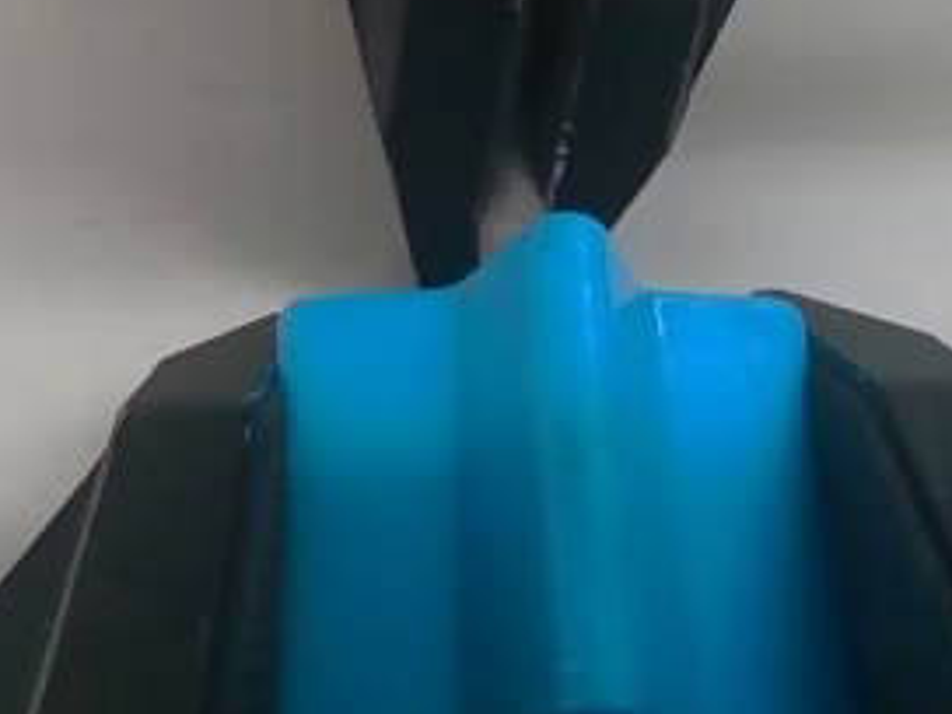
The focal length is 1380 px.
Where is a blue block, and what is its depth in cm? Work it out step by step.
Location: (554, 523)
Endpoints: (288, 514), (817, 514)
Size in pixels = 817 - 288 = 529 px
Actual size ≈ 2.9 cm
Depth = focal length × actual size / size in pixels = 1380 × 2.9 / 529 = 7.6 cm
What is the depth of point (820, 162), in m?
0.110
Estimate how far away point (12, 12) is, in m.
0.111
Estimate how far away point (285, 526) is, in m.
0.076
